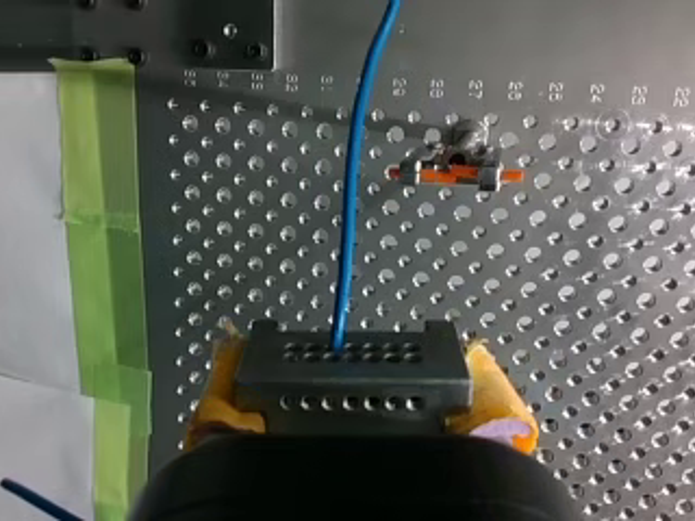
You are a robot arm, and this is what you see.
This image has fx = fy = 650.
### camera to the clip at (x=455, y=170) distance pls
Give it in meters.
0.202 meters

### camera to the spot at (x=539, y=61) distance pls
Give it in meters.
0.337 meters

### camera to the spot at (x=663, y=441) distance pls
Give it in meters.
0.373 meters

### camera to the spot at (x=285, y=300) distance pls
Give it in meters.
0.398 meters

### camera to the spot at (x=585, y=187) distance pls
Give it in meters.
0.349 meters

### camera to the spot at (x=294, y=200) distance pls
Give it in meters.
0.383 meters

